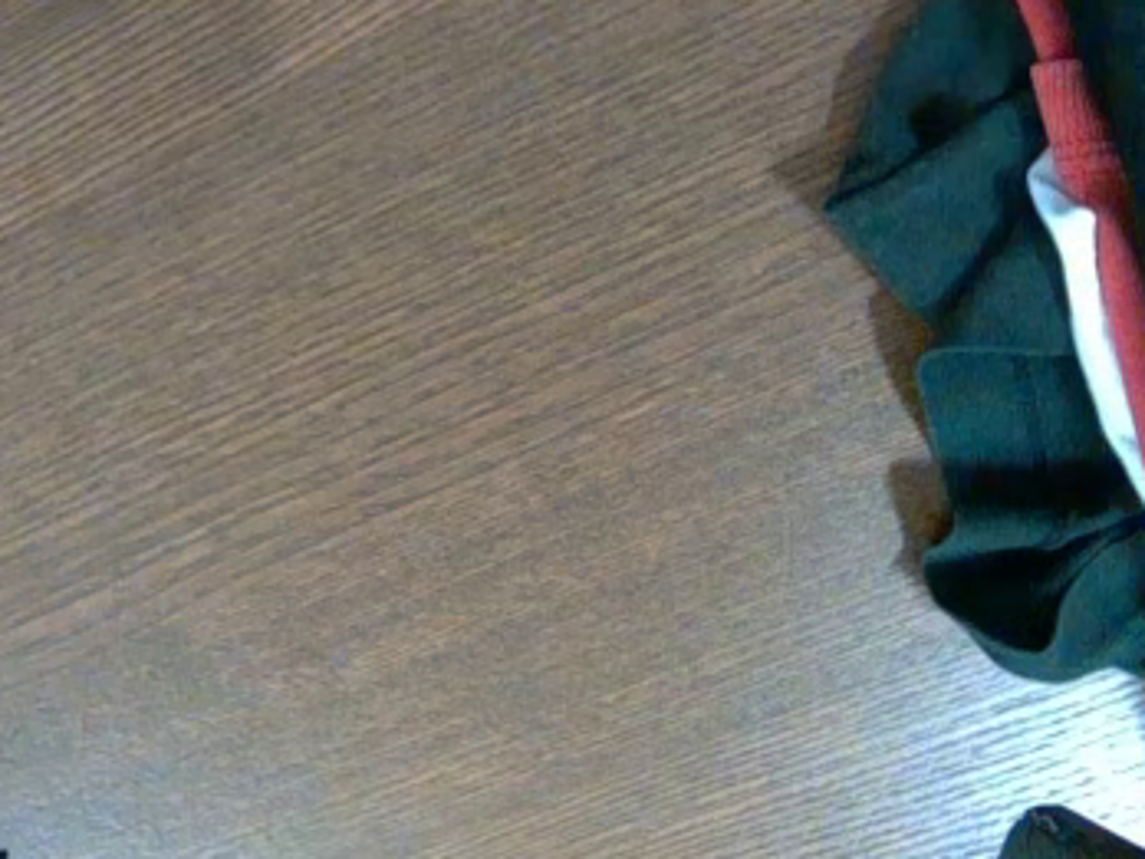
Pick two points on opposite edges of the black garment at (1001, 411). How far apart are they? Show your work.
True size ~ 14.5 cm
Edge pixels: (906, 38), (1069, 676)
Size in the image = sqrt((1069 - 906)**2 + (676 - 38)**2) = 658 px
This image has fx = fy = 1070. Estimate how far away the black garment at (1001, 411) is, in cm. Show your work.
Distance = focal length * true size / size in the image = 1070 * 14.5 / 658 = 23.6 cm
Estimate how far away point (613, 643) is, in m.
0.266
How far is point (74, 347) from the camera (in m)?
0.271
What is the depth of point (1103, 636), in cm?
23.8
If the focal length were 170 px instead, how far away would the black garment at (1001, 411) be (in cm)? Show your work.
Distance = focal length * true size / size in the image = 170 * 14.5 / 658 = 3.7 cm
